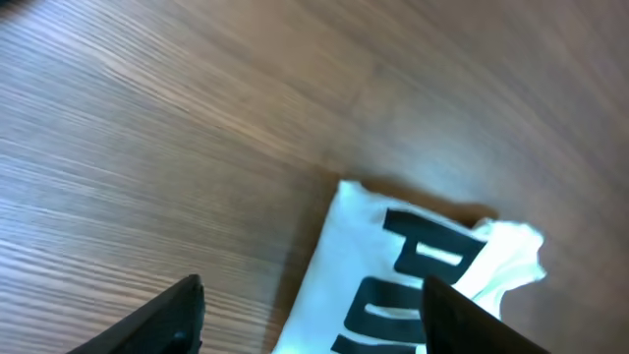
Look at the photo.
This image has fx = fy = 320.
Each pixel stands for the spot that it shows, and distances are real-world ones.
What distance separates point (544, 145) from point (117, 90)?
About 39.2 centimeters.
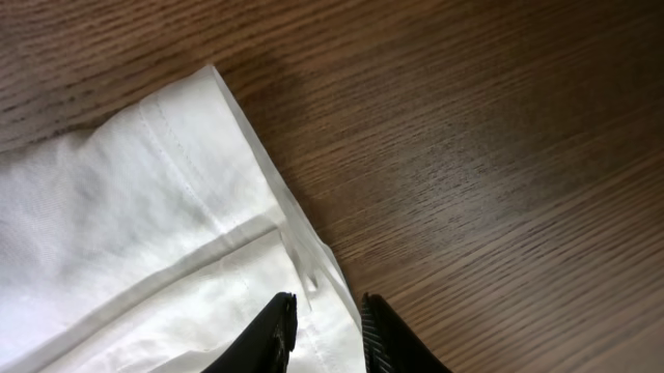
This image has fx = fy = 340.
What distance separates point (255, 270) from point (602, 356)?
About 26.5 centimeters.
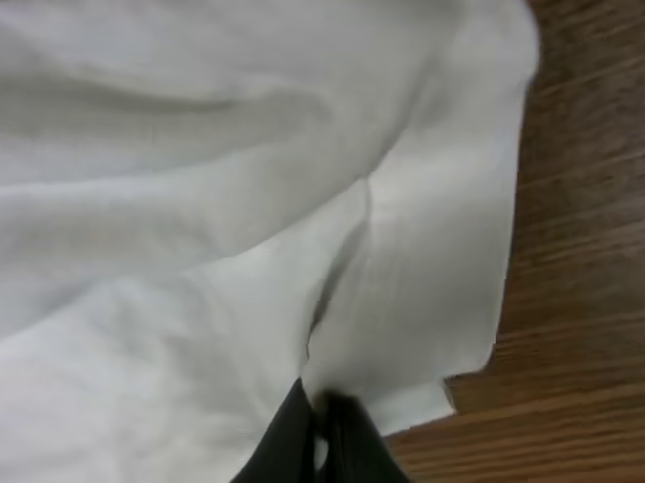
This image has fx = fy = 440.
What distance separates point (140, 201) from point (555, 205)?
About 8.3 centimeters.
